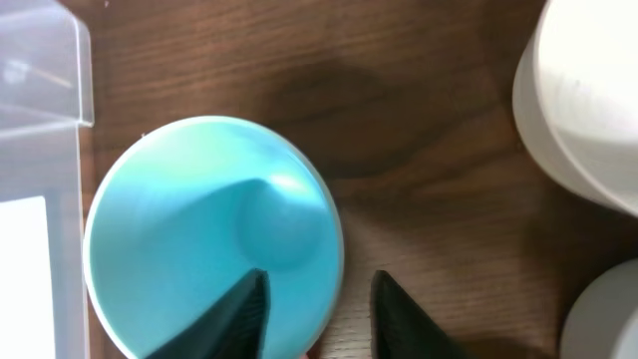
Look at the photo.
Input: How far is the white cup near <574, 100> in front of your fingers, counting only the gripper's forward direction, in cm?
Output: 8.4
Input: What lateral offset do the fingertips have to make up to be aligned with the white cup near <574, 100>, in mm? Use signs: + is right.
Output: 123
